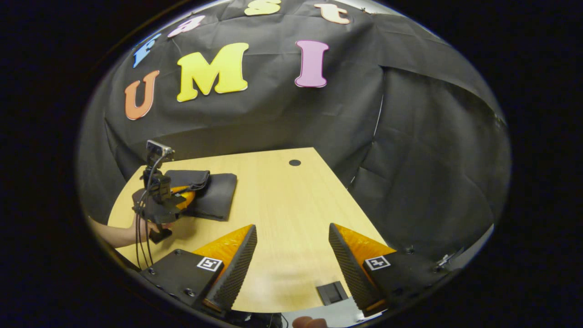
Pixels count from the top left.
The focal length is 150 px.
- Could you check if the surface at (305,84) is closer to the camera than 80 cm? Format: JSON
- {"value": true}
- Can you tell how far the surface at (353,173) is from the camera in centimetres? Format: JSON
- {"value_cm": 104.4}
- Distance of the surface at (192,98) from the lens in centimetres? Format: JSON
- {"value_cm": 51.0}
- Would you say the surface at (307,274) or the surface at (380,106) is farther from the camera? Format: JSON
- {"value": "surface at (380,106)"}
